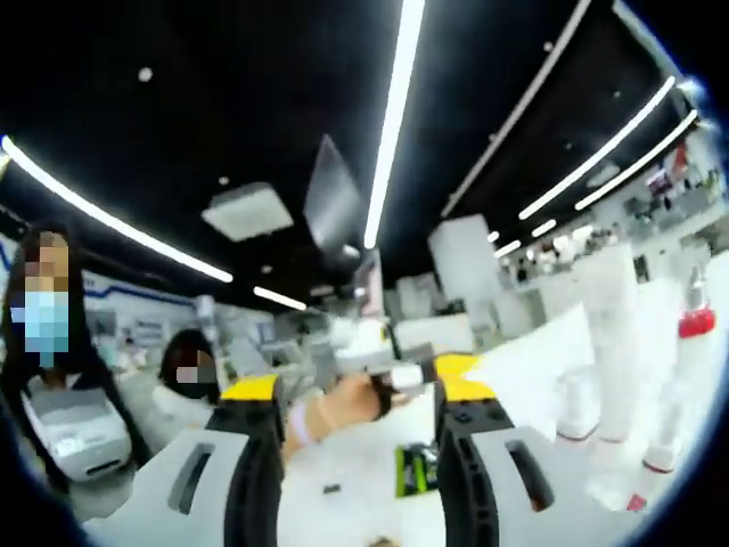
Can you see a green sachet? Format: JSON
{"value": true}
